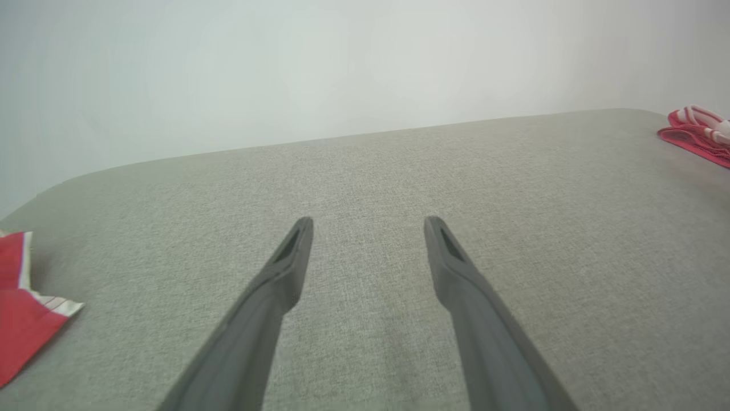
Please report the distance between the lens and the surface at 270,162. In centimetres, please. 32.7 centimeters
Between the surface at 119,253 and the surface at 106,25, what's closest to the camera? the surface at 119,253
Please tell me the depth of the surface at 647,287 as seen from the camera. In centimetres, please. 17.7 centimeters
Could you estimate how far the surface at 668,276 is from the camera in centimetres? 18.2 centimeters
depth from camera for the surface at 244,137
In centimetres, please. 53.8 centimeters
